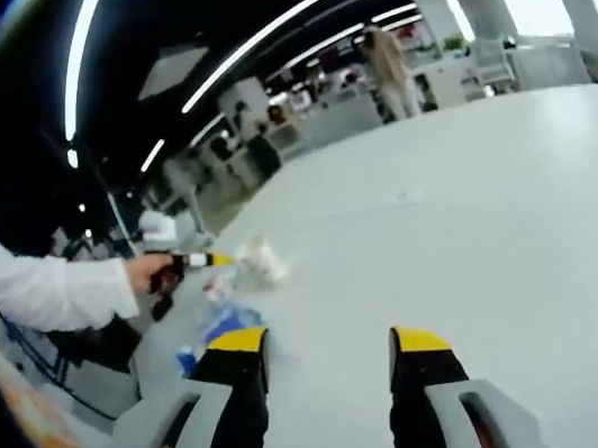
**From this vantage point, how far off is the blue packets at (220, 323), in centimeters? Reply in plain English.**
The blue packets at (220, 323) lies at roughly 39.5 cm from the camera.

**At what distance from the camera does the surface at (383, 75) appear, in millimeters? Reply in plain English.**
In this image, the depth of the surface at (383, 75) is roughly 2073 mm.

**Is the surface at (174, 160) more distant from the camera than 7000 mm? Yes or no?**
no

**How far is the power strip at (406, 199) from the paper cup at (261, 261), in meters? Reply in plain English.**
As the crow flies, the power strip at (406, 199) to the paper cup at (261, 261) is 0.297 m.

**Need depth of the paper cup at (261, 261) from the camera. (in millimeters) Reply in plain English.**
In camera coordinates, the paper cup at (261, 261) has a depth of 419 mm.

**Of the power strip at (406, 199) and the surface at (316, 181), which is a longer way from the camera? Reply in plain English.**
Of the pair the power strip at (406, 199) and the surface at (316, 181), the one farther out is the surface at (316, 181).

